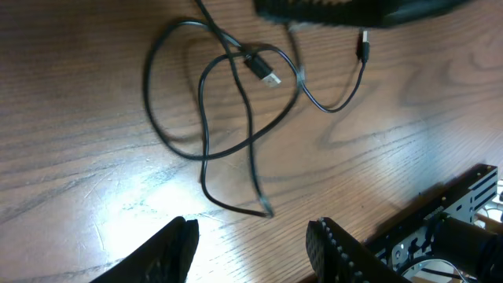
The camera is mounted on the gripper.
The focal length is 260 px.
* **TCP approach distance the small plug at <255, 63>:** 6.6in
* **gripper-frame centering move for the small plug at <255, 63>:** right by 0.1in, up by 1.4in
